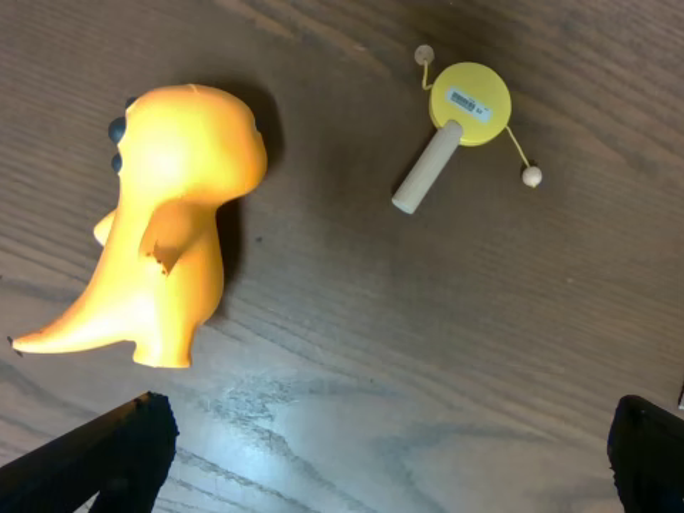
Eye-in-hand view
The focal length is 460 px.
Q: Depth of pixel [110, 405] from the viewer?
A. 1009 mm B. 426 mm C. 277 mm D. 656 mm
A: C.
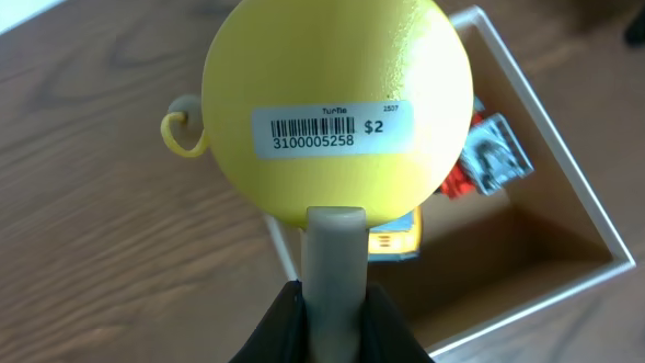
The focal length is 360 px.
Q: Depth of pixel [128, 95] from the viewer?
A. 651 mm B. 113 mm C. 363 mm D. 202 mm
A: C.
